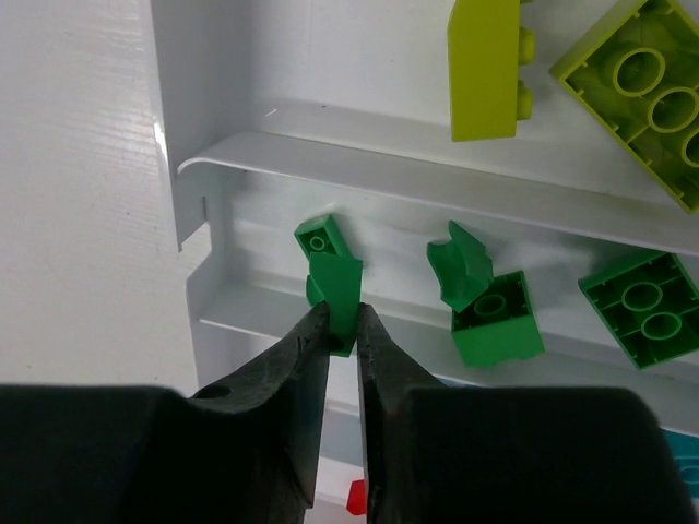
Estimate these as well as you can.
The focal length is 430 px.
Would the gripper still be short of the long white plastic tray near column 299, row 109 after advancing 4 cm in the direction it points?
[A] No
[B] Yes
[B] Yes

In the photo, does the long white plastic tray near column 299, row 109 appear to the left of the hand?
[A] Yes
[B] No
[A] Yes

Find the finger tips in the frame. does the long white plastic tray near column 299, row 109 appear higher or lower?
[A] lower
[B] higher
[B] higher

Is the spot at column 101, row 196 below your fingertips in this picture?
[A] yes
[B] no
[B] no

